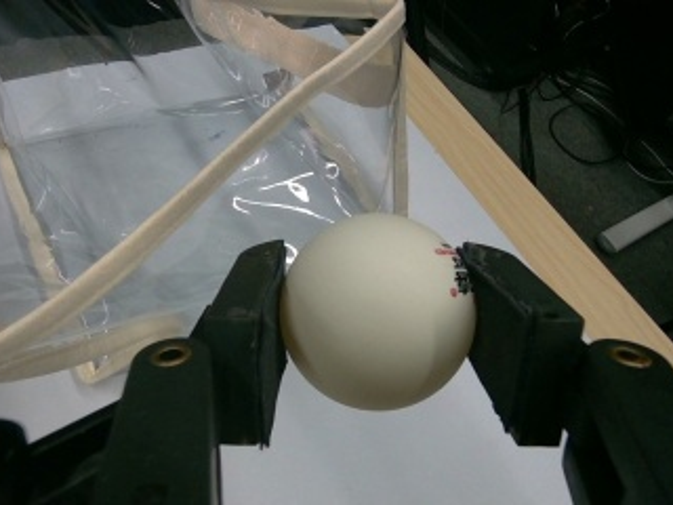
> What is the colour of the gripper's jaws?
Black.
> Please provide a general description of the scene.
A gripper with two dark jaws holds a pale ball above a white surface with a light wooden edge. A transparent plastic bag or case with beige trim lies behind it. Cables and dark objects are visible on the floor at the upper right.
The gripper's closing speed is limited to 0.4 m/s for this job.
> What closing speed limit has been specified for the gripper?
The gripper's closing speed is limited to 0.4 m/s.
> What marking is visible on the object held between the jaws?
Small black and red printed characters.
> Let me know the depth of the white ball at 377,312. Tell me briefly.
Relative to the camera, the white ball at 377,312 sits at a depth of 8.1 centimeters.
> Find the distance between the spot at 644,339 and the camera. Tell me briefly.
The spot at 644,339 appears at a camera distance of 41.3 centimeters.
